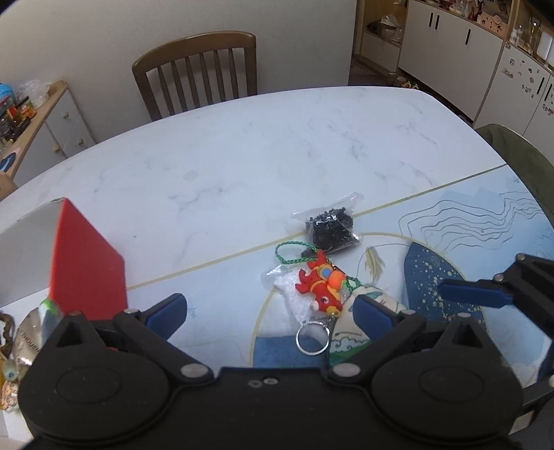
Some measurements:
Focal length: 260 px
How far is pixel 369,176 from me, looking through this camera in millimetres?
Answer:
Pixel 369,176 is at a depth of 305 mm.
Please compute the straight-line distance between pixel 331,80 and pixel 369,176. Give it in millimetres.
Answer:
Measured in 3D, the distance from pixel 331,80 to pixel 369,176 is 1078 mm.
Find the real distance, not the image one, between pixel 316,64 and pixel 336,48. Give it in millimetres.
Answer:
The actual distance between pixel 316,64 and pixel 336,48 is close to 133 mm.
Is pixel 331,80 more remote from the camera than pixel 113,213? Reply YES or NO.
Answer:
YES
